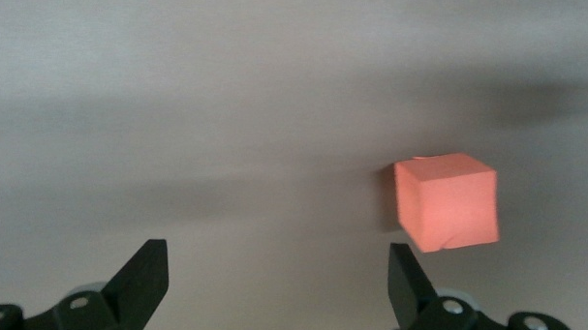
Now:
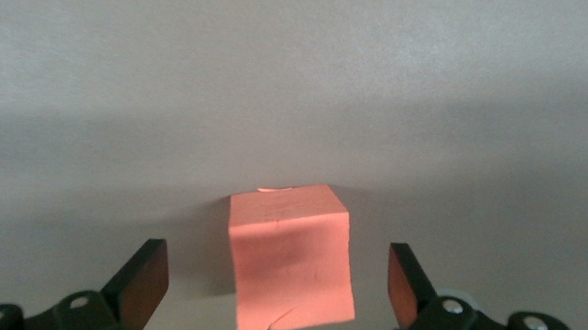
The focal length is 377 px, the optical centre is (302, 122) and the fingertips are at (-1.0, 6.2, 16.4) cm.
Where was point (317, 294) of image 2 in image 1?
[473, 225]
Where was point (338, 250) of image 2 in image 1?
[486, 197]
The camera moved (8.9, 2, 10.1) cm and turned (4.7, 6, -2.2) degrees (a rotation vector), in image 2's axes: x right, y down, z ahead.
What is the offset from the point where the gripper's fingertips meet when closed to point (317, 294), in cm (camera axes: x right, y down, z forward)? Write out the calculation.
Match in image 1: (473, 225)
Lens distortion: small
Corrected for the turn = (473, 225) rotated by (-4.7, -6, 2.2) degrees = (427, 260)
Shift in x = 427 - 317 = 110 px
Pixels from centre = 427 - 302 = 125 px
Depth = (focal length * move right - pixels from centre * move ahead) / shift = (377 * 8.9 - 125 * 10.1) / 110 = (3355.3 - 1262.5) / 110 = 2092.8 / 110 = 19.0 cm
Right of the camera = (x - centre x) * depth / focal length = (317 - 302) * 19.0 / 377 = 0.8 cm
Down from the camera = (y - centre y) * depth / focal length = (294 - 122) * 19.0 / 377 = 8.7 cm
From the fingertips = (right, down, depth) - fingertips = (0.8, 8.7, 19.0) - (-1.0, 6.2, 16.4) = (1.8, 2.5, 2.6) cm
Between the fingers? no
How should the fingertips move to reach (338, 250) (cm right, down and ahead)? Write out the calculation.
Match in image 1: (486, 197)
Lens distortion: small
Corrected for the turn = (486, 197) rotated by (-4.7, -6, 2.2) degrees = (439, 232)
Shift in x = 439 - 338 = 101 px
Pixels from centre = 439 - 302 = 137 px
Depth = (focal length * move right - pixels from centre * move ahead) / shift = (377 * 8.9 - 137 * 10.1) / 101 = (3355.3 - 1383.7) / 101 = 1971.6 / 101 = 19.5 cm
Right of the camera = (x - centre x) * depth / focal length = (338 - 302) * 19.5 / 377 = 1.9 cm
Down from the camera = (y - centre y) * depth / focal length = (250 - 122) * 19.5 / 377 = 6.6 cm
From the fingertips = (right, down, depth) - fingertips = (1.9, 6.6, 19.5) - (-1.0, 6.2, 16.4) = (2.9, 0.4, 3.1) cm
Between the fingers? no
